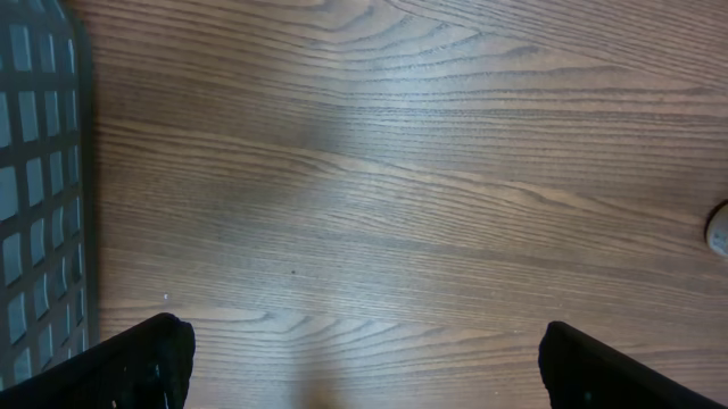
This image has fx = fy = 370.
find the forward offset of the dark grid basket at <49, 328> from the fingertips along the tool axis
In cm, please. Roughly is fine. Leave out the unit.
11

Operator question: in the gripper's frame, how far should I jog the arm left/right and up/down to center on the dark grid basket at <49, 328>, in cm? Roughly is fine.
20 to the left; 10 down

